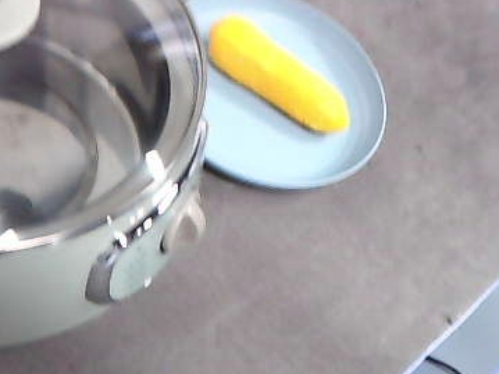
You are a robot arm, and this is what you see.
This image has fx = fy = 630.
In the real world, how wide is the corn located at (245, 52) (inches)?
That'd be about 1.6 inches.
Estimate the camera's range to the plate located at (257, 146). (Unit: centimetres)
The plate located at (257, 146) sits about 49.7 centimetres away.
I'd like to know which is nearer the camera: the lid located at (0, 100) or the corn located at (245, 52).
Closer: the lid
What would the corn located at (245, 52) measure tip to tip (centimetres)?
Probably 13.0 centimetres.
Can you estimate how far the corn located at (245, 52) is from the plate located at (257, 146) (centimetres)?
7.3 centimetres or so.
